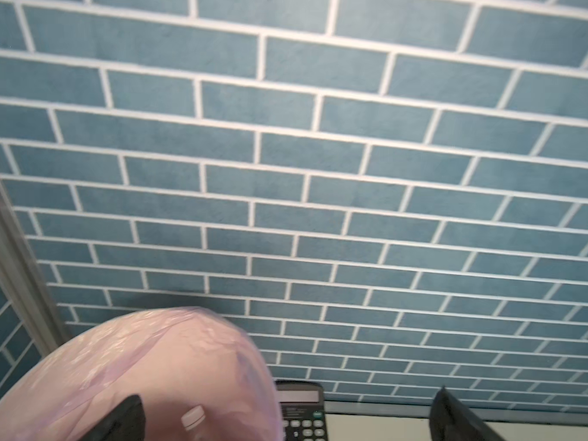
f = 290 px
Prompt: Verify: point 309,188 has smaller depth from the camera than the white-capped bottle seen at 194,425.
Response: Yes.

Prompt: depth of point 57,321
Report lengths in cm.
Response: 45.1 centimeters.

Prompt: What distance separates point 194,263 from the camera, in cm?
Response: 41.4 centimeters.

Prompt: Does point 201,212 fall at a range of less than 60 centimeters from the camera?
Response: Yes.

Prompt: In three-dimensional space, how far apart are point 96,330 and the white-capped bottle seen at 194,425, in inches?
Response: 8.7 inches.

